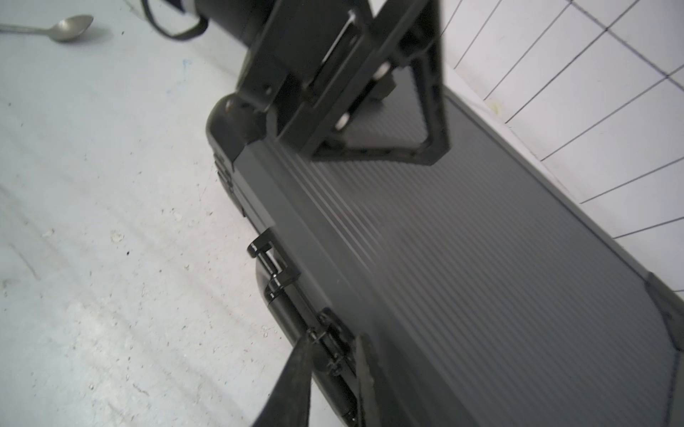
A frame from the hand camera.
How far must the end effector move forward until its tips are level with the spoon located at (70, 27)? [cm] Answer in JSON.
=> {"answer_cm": 26.9}
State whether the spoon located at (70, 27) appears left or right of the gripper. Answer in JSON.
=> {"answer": "left"}
